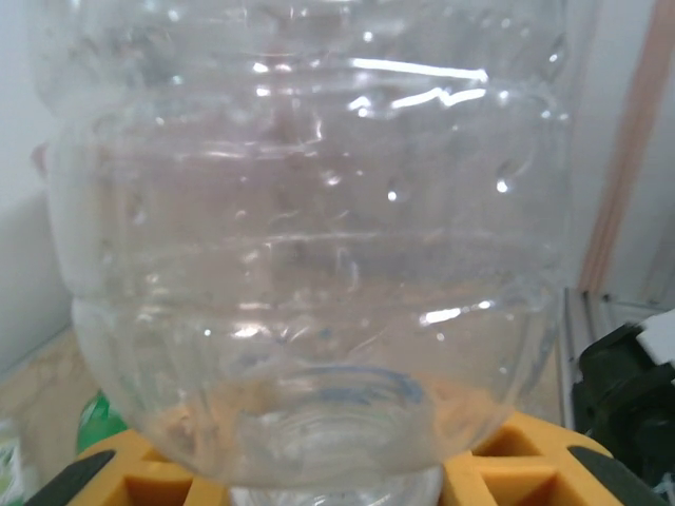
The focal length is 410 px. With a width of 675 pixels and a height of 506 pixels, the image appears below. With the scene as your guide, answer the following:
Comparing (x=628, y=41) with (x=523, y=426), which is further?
(x=628, y=41)

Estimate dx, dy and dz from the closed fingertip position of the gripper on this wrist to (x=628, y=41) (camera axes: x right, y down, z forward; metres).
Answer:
(0.354, -0.286, 0.396)

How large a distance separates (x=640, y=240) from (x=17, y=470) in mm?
812

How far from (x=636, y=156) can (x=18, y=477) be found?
0.801 metres

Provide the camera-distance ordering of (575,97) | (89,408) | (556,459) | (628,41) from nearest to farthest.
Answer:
(556,459) < (89,408) < (628,41) < (575,97)

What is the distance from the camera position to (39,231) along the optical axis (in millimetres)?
680

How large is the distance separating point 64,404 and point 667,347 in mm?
652

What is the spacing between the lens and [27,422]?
0.501 m

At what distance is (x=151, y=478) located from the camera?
0.186 feet

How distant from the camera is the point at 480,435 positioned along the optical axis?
0.222ft

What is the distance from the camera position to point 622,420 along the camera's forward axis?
1.101 feet

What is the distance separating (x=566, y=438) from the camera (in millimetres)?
64

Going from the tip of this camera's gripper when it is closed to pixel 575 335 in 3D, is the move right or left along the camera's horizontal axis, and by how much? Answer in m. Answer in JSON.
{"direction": "right", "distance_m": 0.338}

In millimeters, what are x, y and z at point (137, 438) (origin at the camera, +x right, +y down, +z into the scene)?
(-32, 31, 67)

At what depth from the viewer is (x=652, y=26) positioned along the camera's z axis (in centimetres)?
47.6

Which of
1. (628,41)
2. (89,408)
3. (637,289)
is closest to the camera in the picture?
(89,408)

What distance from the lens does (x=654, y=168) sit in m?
0.540

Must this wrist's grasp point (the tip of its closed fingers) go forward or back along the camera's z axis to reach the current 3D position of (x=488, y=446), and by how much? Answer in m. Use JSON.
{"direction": "back", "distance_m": 0.028}

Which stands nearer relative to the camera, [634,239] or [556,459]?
[556,459]

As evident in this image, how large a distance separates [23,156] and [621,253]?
932mm

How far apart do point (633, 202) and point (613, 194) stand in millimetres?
28

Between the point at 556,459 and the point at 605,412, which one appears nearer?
the point at 556,459

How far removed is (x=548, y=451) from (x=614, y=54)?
23.81 inches

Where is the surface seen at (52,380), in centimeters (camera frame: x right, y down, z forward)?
(-38.6, 17.8, 55.9)

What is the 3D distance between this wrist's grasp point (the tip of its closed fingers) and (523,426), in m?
0.041

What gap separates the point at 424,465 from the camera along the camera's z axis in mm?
59

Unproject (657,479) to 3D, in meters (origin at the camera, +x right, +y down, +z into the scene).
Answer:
(0.288, 0.203, 0.362)
